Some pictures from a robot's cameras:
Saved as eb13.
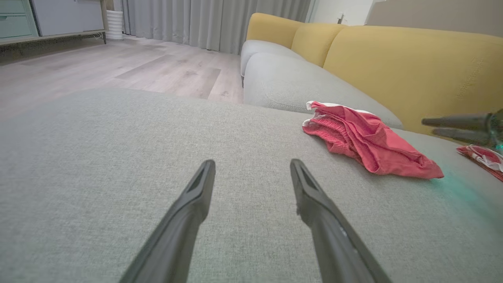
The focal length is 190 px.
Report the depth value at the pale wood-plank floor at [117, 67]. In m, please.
roughly 1.64 m
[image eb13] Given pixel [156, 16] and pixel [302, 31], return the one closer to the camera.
pixel [302, 31]
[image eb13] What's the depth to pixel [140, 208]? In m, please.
roughly 0.17 m
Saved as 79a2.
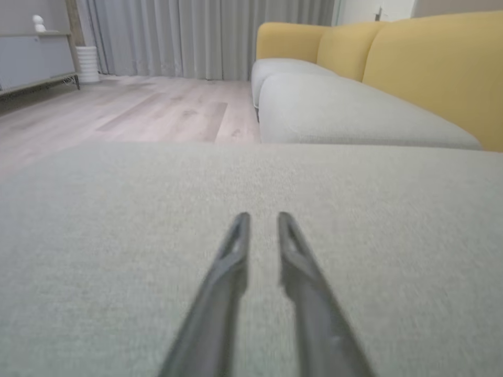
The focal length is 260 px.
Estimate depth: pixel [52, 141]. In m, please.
roughly 1.41 m
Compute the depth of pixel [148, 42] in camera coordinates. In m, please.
roughly 3.37 m
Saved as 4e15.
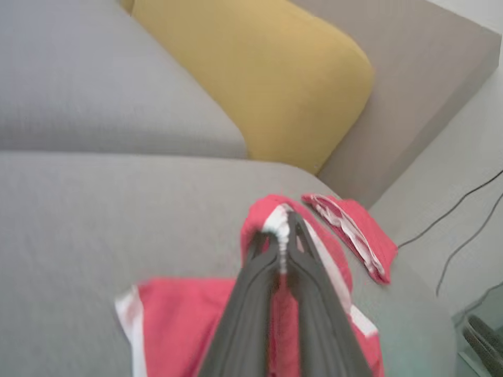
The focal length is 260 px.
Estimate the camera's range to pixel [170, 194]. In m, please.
roughly 0.31 m
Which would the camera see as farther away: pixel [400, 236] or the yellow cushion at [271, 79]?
pixel [400, 236]
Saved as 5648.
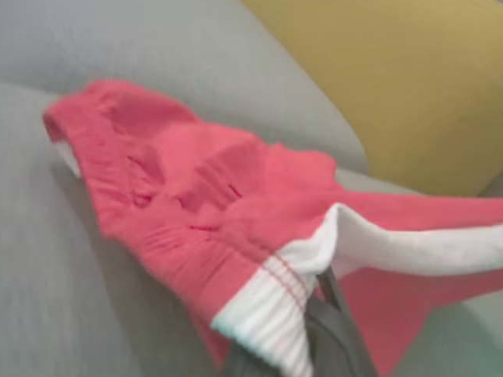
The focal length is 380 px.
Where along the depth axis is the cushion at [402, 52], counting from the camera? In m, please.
roughly 0.72 m
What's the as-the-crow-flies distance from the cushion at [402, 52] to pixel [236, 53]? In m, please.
roughly 0.32 m
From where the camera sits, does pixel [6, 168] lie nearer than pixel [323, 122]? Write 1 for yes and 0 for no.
1
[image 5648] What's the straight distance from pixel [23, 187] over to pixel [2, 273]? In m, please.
roughly 0.05 m
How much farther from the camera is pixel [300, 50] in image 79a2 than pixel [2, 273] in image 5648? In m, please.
2.47 m
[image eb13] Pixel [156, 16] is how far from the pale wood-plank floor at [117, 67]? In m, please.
roughly 2.11 m
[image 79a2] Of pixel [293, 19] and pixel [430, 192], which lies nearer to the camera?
pixel [430, 192]
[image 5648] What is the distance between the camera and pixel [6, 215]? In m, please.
roughly 0.16 m
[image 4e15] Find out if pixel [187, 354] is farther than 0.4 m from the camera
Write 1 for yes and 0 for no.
0
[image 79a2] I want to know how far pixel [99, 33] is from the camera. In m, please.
roughly 3.30 m
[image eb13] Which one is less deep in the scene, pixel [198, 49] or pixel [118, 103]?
pixel [118, 103]
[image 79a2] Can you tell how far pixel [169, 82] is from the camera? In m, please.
roughly 3.19 m
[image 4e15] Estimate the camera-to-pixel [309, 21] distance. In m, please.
roughly 0.66 m
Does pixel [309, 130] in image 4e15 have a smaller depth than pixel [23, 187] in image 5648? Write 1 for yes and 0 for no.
0
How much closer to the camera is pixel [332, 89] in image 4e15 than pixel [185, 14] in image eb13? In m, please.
2.45 m
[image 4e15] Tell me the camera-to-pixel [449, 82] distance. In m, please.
roughly 0.65 m
